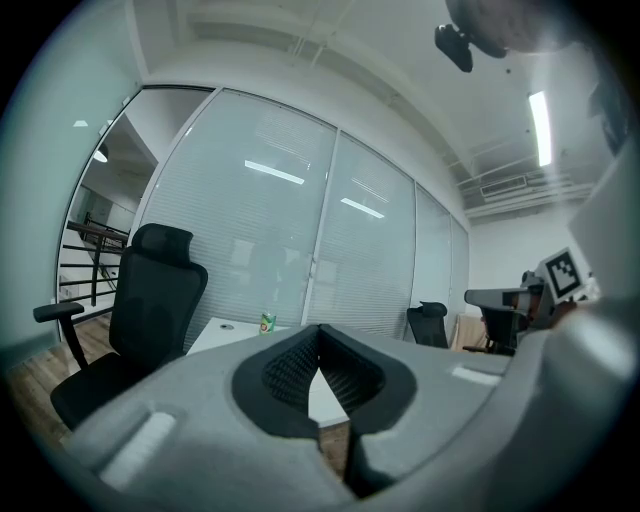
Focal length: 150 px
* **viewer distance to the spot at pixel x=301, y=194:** 96.1 centimetres
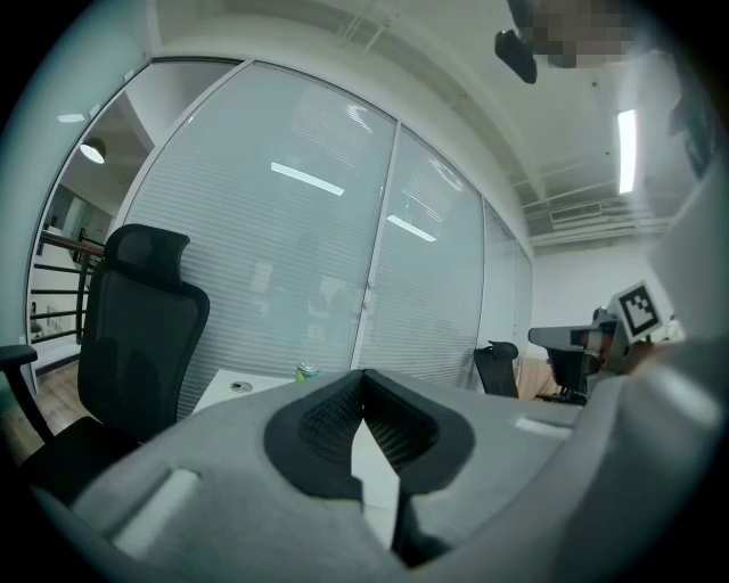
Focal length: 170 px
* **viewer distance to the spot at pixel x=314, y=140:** 66.2 centimetres
